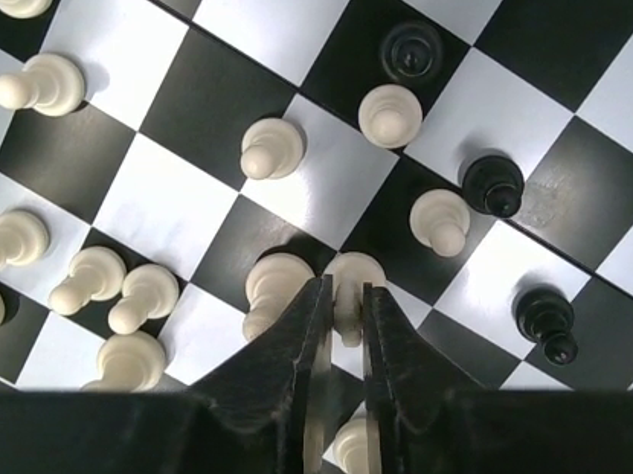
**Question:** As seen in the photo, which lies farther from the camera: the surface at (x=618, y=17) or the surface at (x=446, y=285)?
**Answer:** the surface at (x=446, y=285)

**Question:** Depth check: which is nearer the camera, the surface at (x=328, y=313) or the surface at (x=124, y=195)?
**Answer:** the surface at (x=328, y=313)

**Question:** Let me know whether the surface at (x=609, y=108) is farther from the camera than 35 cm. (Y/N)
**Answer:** N

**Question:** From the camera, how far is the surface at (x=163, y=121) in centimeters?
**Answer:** 15.9 cm

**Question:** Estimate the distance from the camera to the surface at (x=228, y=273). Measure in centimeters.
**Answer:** 17.2 cm

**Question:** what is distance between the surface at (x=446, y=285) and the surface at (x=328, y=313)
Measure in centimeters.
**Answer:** 4.2 cm

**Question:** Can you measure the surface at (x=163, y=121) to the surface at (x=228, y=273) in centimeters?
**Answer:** 4.5 cm

